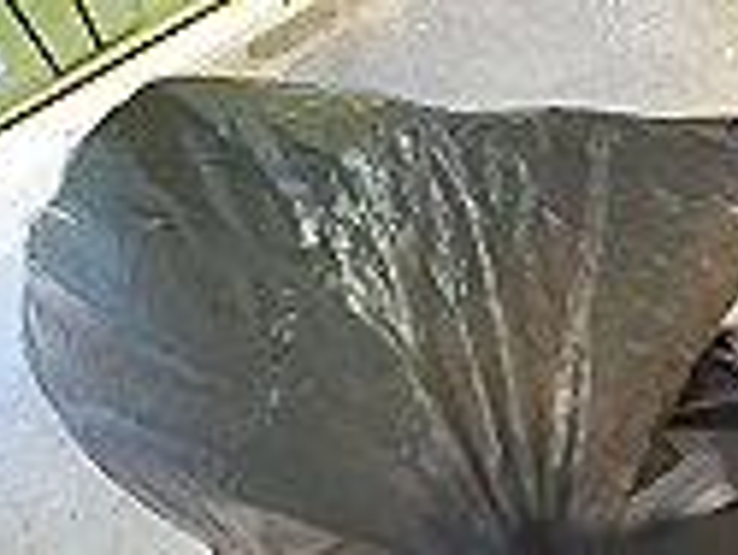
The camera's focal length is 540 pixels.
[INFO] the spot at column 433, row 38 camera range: 876 millimeters.
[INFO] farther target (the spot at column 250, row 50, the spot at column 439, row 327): The spot at column 250, row 50.
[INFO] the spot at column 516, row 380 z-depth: 128 millimeters.
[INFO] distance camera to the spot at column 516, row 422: 126 millimeters.
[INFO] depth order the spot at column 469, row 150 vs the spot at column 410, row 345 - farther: The spot at column 469, row 150.
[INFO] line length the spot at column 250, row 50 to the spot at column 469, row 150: 744 millimeters.
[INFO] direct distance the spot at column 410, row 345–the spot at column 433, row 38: 852 millimeters.
